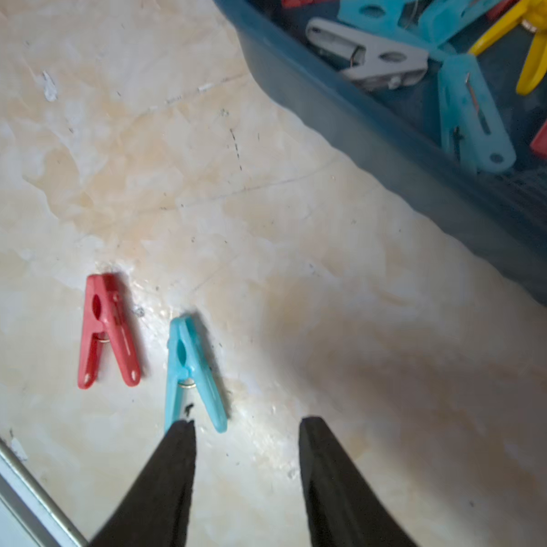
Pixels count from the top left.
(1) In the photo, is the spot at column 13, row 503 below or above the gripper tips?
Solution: The spot at column 13, row 503 appears below the gripper tips in the photo.
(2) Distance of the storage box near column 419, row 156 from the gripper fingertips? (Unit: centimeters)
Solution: I'd put it at 9.3 centimeters.
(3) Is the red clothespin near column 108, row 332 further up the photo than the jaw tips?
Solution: Yep.
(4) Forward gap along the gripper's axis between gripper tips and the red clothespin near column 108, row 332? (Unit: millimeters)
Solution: About 61 millimeters.
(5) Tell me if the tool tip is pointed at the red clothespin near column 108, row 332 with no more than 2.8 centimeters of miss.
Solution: nope
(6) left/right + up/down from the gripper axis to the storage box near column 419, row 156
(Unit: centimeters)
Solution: In the gripper frame, pointing the fingers straight at the storage box near column 419, row 156 calls for a shift of 4.7 centimeters to the right and 7.6 centimeters up.
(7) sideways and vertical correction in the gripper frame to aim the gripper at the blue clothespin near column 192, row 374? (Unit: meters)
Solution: The gripper should go 0.025 meters to the left and 0.020 meters down.
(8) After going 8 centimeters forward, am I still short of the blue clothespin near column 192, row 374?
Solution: nope
